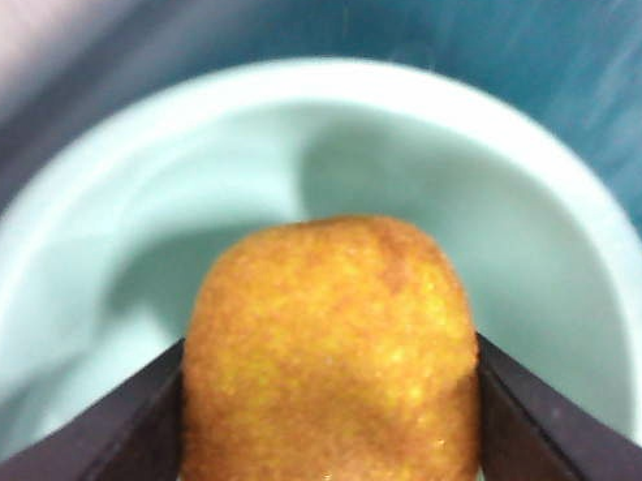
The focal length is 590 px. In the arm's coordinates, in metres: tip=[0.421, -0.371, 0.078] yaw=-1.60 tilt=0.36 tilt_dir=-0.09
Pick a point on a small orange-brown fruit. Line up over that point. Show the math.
Small orange-brown fruit: pixel (334, 373)
Where the gripper would land: (336, 352)
Error right in the picture ≈ -0.001 m
Error up in the picture ≈ 0.003 m
Picture right, in the arm's axes = (cos(yaw), sin(yaw)) = (cos(-1.60), sin(-1.60)) = (-0.029, -1.000)
Picture up, in the arm's axes = (-sin(yaw), cos(yaw)) = (1.000, -0.029)
Move = error right × picture right + error up × picture up = -0.001 × (-0.029, -1.000) + 0.003 × (1.000, -0.029) = (0.003, 0.001) m
Target = tip + move = (0.421, -0.371) + (0.003, 0.001) = (0.424, -0.370) m
Distance to move = √(0.003² + 0.001²) = 0.003 m
Lined up before the move (within 0.02 m)? 0.003 < 0.02, so yes
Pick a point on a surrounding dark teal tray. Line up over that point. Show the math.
Surrounding dark teal tray: pixel (634, 42)
Where the gripper would land: (336, 352)
Error right in the picture ≈ 0.082 m
Error up in the picture ≈ 0.074 m
Picture right, in the arm's axes = (cos(yaw), sin(yaw)) = (cos(-1.60), sin(-1.60)) = (-0.029, -1.000)
Picture up, in the arm's axes = (-sin(yaw), cos(yaw)) = (1.000, -0.029)
Move = error right × picture right + error up × picture up = 0.082 × (-0.029, -1.000) + 0.074 × (1.000, -0.029) = (0.072, -0.084) m
Target = tip + move = (0.421, -0.371) + (0.072, -0.084) = (0.493, -0.455) m
Distance to move = √(0.072² + (-0.084)²) = 0.111 m
Lined up before the move (within 0.02 m)? 0.111 ≥ 0.02, so no
